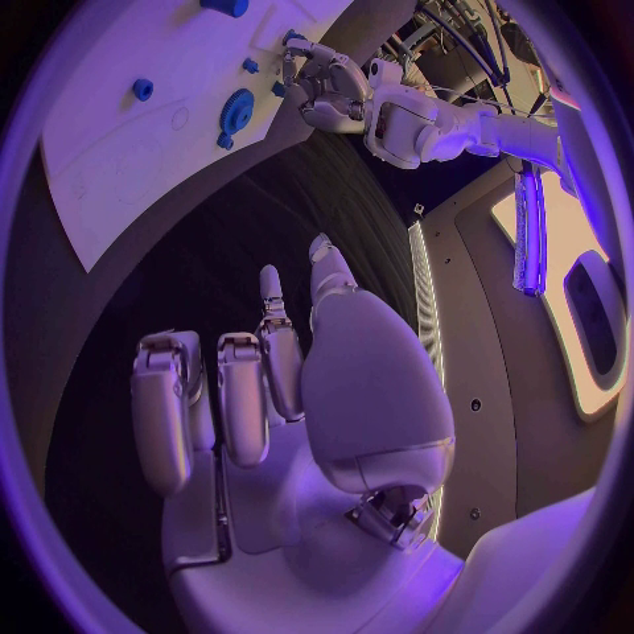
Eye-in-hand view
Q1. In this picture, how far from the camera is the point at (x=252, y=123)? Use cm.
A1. The point at (x=252, y=123) sits about 24.4 cm away.

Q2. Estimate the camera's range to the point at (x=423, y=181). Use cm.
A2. I'd say 223.6 cm.

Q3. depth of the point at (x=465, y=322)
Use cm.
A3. Around 122.9 cm.

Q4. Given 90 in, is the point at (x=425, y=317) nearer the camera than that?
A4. yes

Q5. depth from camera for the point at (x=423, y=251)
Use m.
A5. Close to 2.183 m.

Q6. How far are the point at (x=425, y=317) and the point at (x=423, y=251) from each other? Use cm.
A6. 101.1 cm or so.

